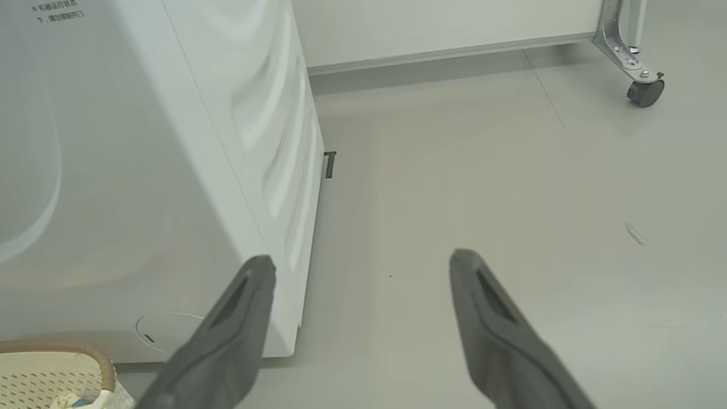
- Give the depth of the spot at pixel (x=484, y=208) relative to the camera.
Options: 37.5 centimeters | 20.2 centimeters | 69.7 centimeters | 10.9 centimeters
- 69.7 centimeters
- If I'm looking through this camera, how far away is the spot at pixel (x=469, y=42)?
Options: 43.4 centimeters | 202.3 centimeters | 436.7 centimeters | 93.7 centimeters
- 93.7 centimeters
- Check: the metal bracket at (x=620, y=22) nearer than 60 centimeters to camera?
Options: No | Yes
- No
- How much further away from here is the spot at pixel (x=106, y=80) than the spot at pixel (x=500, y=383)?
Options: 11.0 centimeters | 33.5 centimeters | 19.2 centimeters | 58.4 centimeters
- 19.2 centimeters
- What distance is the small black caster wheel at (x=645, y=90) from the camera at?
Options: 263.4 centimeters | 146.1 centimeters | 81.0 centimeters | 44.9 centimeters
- 81.0 centimeters
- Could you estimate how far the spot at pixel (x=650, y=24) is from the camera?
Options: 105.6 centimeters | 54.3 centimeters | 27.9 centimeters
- 105.6 centimeters
